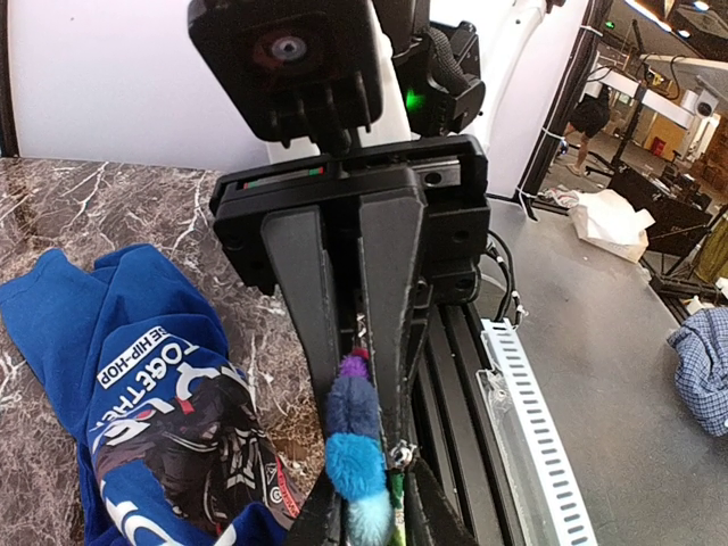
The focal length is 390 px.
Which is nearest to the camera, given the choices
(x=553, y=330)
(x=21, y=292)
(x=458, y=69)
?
(x=458, y=69)

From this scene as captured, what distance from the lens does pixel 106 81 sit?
495 millimetres

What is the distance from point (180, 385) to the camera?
0.22 meters

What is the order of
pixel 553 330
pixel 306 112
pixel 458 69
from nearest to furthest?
pixel 306 112
pixel 458 69
pixel 553 330

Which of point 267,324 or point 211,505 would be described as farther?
point 267,324

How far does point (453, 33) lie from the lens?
0.23 meters

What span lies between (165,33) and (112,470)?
0.59 metres

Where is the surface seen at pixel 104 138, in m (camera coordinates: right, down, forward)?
(-0.441, -0.229, 0.552)

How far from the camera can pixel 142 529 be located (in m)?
0.10

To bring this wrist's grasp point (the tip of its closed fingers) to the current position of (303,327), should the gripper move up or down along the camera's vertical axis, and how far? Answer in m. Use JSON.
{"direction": "up", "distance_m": 0.038}

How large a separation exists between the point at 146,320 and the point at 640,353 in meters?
0.57

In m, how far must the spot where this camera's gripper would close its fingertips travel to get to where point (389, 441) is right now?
0.01

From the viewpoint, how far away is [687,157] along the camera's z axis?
378.5cm

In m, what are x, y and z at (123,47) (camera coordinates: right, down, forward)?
(-0.369, -0.351, 0.467)

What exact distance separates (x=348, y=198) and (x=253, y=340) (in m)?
0.25

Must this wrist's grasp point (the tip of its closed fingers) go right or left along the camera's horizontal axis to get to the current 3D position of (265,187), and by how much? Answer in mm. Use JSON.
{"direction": "left", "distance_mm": 34}

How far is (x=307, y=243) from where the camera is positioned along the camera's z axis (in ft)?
0.38

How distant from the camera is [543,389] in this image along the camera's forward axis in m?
0.35

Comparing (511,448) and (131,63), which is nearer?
(511,448)

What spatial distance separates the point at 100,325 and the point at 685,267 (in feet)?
13.58

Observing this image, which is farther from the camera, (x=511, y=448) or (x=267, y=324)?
(x=267, y=324)

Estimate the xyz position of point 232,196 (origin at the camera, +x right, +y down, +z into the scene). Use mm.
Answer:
(-44, -26, 130)

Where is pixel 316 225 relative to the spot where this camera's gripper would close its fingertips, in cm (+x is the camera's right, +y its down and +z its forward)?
(-1.5, -6.7, 2.4)

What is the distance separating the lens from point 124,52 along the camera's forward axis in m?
0.47

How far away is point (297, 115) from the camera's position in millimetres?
92

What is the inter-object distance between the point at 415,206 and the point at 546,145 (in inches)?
25.00

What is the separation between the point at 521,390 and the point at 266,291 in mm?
284
